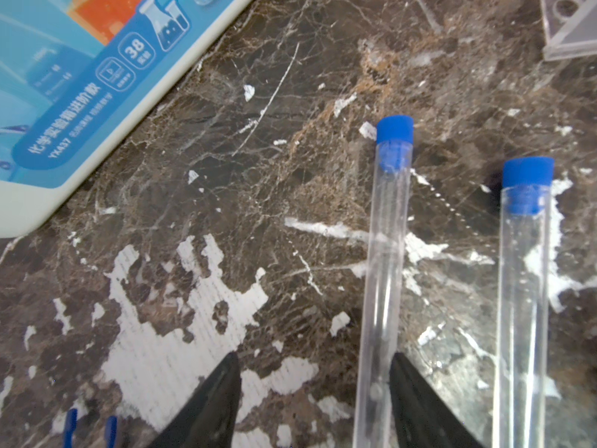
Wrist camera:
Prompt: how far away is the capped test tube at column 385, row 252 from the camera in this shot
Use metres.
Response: 0.11 metres

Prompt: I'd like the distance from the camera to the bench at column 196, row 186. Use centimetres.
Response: 14 centimetres

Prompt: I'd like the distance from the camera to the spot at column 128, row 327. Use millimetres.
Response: 139 millimetres

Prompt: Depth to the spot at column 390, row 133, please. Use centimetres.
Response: 10 centimetres

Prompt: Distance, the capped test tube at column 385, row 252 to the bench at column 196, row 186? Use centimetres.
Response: 10 centimetres

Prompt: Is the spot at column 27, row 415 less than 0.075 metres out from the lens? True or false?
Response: False

